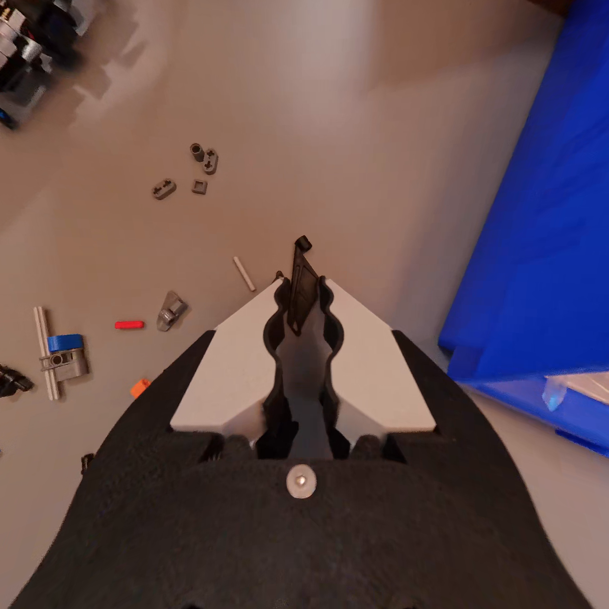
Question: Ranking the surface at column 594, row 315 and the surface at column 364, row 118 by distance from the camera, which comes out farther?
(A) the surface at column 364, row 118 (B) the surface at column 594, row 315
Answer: A

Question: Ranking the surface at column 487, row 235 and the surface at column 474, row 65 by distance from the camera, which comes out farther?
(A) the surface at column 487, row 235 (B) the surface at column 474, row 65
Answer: B

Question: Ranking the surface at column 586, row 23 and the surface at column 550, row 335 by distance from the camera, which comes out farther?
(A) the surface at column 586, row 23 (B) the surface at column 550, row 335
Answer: A

